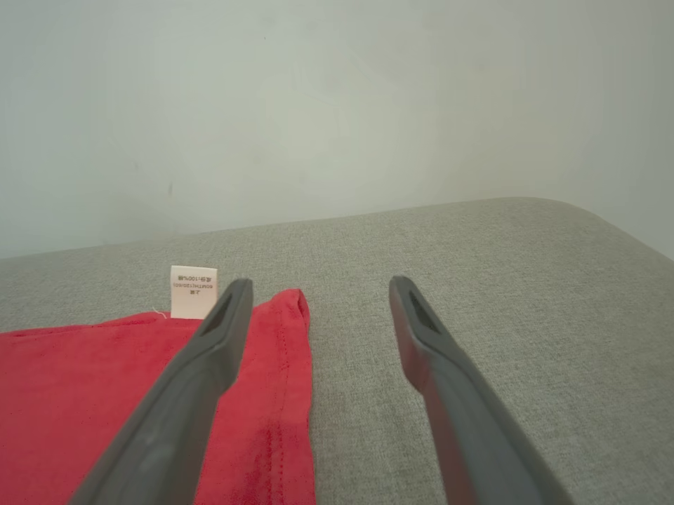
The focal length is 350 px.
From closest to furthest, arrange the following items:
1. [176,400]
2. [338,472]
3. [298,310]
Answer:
[176,400]
[338,472]
[298,310]

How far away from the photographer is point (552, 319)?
0.202 meters

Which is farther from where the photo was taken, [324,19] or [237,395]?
[324,19]

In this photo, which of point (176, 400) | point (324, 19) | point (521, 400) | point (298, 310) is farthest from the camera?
point (324, 19)

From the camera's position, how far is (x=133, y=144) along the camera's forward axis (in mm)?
446

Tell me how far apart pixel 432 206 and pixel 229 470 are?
0.328 metres

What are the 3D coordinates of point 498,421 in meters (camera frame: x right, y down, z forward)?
(0.030, 0.031, 0.061)

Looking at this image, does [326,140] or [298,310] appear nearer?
[298,310]

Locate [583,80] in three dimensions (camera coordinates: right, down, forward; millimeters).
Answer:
(323, -226, 457)

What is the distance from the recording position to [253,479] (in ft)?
0.414

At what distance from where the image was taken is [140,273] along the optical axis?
0.889ft

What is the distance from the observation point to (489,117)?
0.470m

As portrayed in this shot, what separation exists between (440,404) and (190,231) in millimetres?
501

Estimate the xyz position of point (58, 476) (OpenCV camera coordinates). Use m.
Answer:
(-0.116, 0.093, 0.130)

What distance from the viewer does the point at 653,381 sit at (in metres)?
0.163

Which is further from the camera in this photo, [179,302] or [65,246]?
[65,246]

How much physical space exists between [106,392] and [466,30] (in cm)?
50.0

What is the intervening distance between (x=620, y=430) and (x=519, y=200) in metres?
0.275

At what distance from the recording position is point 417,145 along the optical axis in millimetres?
480

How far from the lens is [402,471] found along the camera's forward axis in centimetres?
13.1

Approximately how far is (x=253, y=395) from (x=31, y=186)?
1.647 feet

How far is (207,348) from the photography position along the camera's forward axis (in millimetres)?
80

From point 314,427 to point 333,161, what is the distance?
1.279ft
